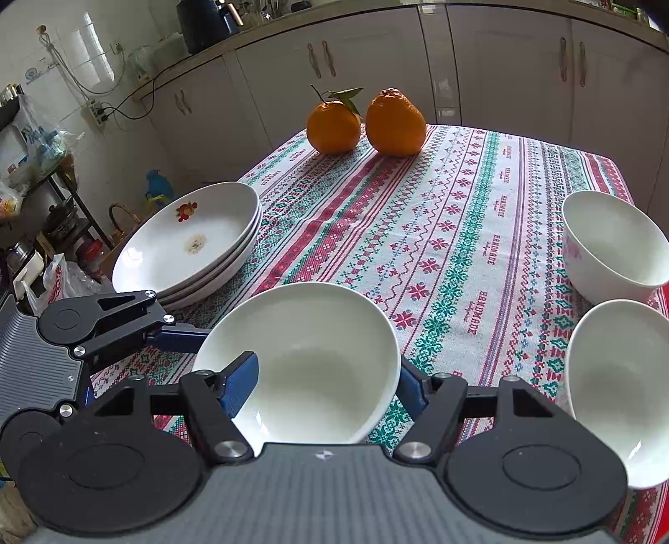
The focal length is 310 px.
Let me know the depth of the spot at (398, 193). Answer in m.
The depth is 0.325 m.

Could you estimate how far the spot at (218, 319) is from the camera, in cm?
26.3 cm or so.

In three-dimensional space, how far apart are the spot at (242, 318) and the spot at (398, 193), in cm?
Around 23.2 cm, point to point.

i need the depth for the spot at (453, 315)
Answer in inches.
It's 8.2 in away.

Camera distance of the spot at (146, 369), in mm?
243 mm or so.

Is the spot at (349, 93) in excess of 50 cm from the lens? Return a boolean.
False

